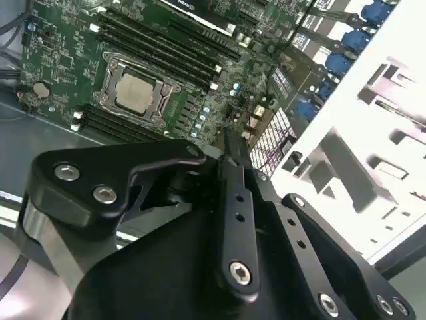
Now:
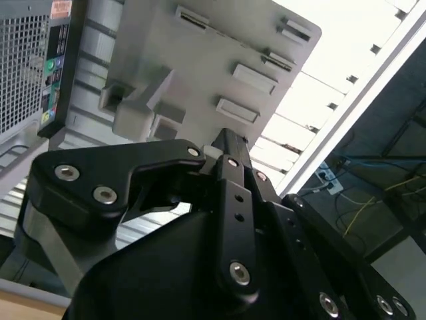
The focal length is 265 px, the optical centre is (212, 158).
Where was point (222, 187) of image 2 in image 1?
on the gripper
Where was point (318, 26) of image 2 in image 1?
out of view
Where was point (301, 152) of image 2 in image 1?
out of view
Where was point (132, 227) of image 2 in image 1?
hidden
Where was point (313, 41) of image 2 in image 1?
out of view
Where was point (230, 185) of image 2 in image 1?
on the gripper
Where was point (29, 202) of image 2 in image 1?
on the gripper
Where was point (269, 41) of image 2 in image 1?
out of view
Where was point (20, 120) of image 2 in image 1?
hidden
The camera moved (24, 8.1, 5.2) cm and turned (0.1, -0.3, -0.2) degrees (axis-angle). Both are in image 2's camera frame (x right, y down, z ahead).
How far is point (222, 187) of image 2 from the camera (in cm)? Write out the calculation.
In image 1: it moves with the camera, so can't triangulate
Depth by eye ≈ 9.8 cm
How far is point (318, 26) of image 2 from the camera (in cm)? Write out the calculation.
In image 1: out of view, so can't triangulate
Depth by eye ≈ 29.6 cm
